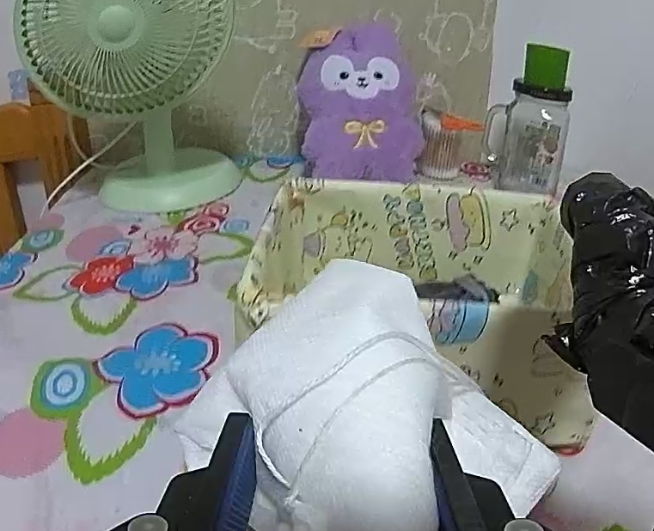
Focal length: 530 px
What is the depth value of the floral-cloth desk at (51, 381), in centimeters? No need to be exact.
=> 32 cm
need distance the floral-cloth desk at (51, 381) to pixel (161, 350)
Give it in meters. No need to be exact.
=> 0.08 m
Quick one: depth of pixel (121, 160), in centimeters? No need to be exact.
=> 71 cm
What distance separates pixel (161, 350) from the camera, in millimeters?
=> 356 mm
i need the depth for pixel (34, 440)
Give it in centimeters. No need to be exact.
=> 28 cm
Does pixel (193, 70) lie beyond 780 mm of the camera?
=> no
